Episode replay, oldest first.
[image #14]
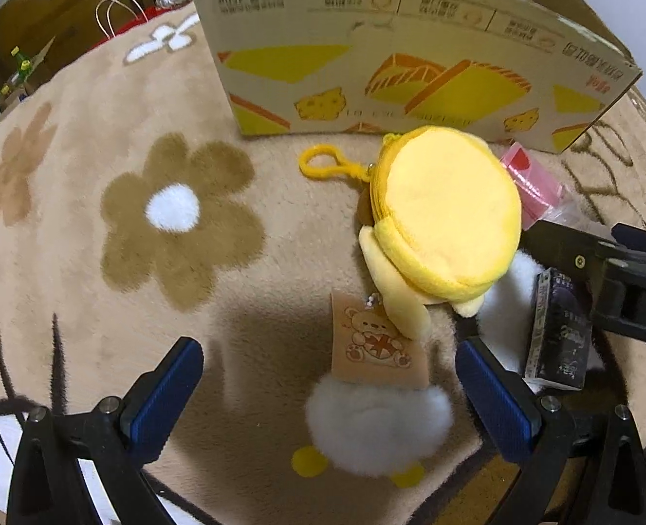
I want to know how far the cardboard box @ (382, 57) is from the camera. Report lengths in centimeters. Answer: 11.1 centimeters
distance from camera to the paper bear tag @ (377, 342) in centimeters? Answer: 11.9 centimeters
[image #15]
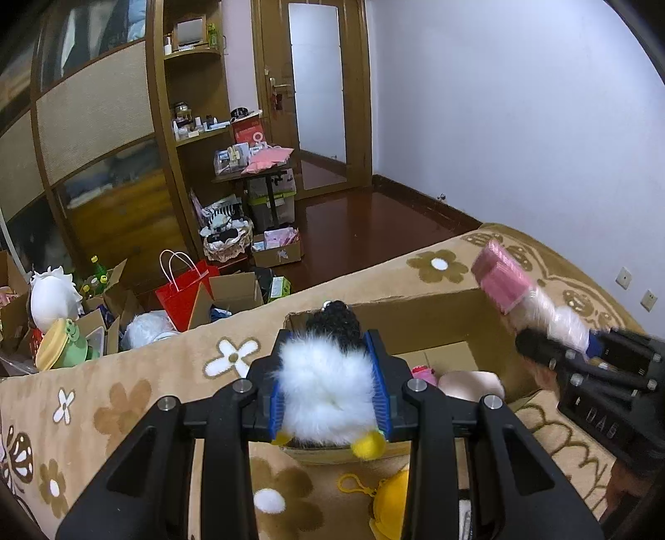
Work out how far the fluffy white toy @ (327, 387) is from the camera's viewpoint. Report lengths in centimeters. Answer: 8.8 centimeters
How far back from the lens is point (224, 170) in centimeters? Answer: 108.7 centimeters
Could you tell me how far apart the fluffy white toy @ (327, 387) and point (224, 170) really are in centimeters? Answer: 123.3 centimeters
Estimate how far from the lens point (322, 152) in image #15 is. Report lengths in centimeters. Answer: 189.5 centimeters
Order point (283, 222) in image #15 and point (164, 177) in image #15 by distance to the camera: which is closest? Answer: point (164, 177) in image #15
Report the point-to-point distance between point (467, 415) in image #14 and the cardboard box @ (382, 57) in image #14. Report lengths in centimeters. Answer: 18.1 centimeters
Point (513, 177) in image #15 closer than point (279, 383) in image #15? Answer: no
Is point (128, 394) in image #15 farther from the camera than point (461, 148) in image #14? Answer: yes
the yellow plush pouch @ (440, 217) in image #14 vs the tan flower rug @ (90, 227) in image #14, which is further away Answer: the tan flower rug
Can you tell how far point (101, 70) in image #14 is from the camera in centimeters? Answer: 19.9 centimeters
